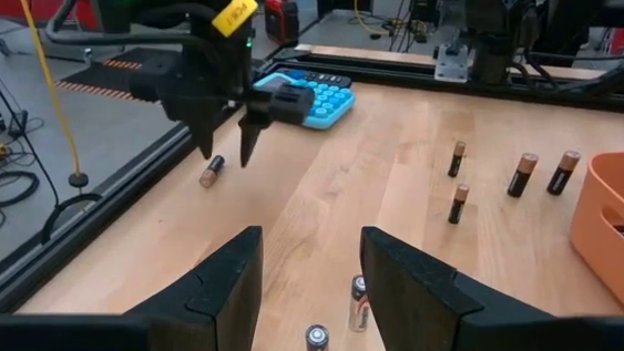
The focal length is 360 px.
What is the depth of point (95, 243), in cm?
35.2
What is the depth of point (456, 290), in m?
0.065
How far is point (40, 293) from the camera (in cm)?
30.7
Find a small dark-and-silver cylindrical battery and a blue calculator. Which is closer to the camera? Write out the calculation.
Small dark-and-silver cylindrical battery: at (572, 156), depth ≈ 35.9 cm
Blue calculator: at (335, 97), depth ≈ 53.2 cm
Compare the depths: 35.9 < 53.2
Answer: small dark-and-silver cylindrical battery
